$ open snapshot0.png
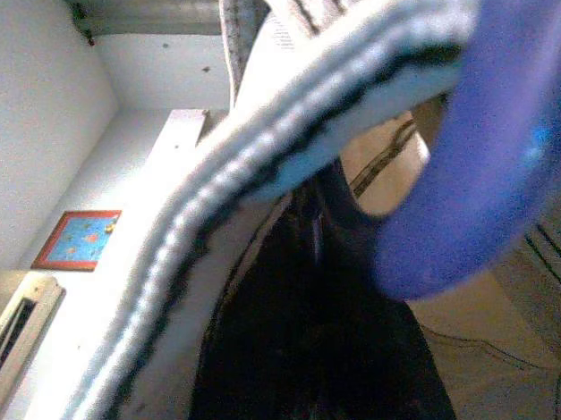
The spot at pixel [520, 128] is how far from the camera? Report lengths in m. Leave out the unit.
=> 0.069
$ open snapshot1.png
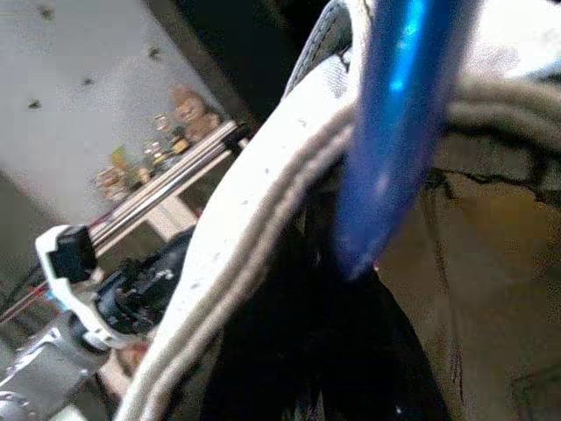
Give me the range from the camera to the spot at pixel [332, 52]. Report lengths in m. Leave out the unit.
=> 0.076
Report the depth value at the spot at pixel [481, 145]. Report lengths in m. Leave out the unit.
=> 0.062
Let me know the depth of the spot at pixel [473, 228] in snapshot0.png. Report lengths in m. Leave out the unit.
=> 0.077
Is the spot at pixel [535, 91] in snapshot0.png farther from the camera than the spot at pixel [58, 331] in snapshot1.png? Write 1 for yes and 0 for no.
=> 0
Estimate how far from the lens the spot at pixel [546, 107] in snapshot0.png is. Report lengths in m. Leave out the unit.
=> 0.063
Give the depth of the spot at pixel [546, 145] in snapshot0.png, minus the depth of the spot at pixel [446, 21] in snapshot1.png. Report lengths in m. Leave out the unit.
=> 0.022
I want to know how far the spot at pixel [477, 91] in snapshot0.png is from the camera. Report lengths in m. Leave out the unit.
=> 0.067
